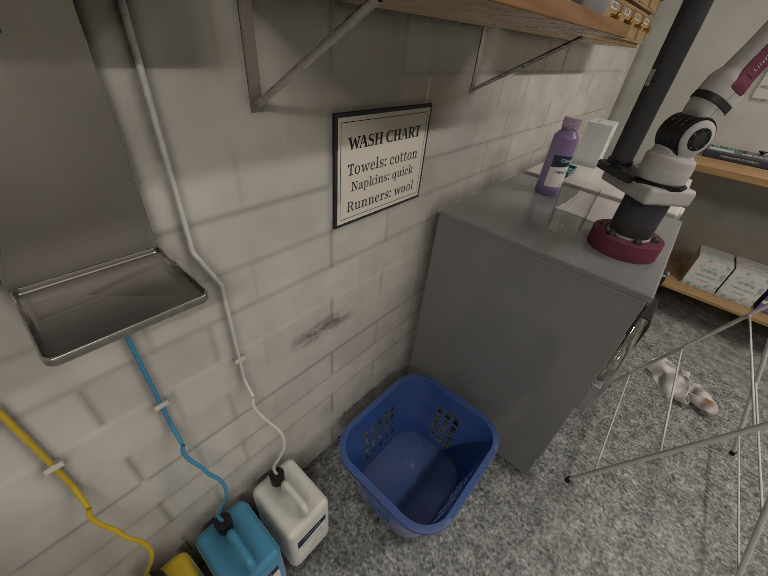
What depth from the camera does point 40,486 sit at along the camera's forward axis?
0.54 metres

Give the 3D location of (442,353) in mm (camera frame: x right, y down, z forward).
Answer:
(219, 246, 1290)

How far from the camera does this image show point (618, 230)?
0.89m

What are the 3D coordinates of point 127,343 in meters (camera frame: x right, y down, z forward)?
(-0.395, 0.085, 0.530)

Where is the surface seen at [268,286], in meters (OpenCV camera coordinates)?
(-0.237, -0.003, 0.706)

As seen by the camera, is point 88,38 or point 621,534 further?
point 621,534

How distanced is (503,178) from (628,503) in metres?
1.29

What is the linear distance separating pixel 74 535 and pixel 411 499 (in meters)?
0.89

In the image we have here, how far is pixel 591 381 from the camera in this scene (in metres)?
0.94

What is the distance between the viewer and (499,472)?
1.27 meters

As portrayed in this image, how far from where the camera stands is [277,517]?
2.932ft

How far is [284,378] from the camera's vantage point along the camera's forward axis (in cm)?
89.1

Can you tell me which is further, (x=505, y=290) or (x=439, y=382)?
(x=439, y=382)

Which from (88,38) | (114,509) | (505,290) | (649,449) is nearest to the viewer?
(88,38)

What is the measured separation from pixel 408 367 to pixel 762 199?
233.9 cm

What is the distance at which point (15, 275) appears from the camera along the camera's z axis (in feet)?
1.29

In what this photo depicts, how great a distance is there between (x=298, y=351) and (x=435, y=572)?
2.579 feet

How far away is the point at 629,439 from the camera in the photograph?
1.43 meters

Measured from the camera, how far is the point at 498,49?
951 mm

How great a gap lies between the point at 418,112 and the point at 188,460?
0.90m

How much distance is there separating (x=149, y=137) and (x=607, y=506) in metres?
1.64

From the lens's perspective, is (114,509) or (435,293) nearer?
(114,509)

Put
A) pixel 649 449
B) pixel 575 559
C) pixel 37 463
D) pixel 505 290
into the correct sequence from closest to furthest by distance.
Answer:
1. pixel 37 463
2. pixel 505 290
3. pixel 575 559
4. pixel 649 449
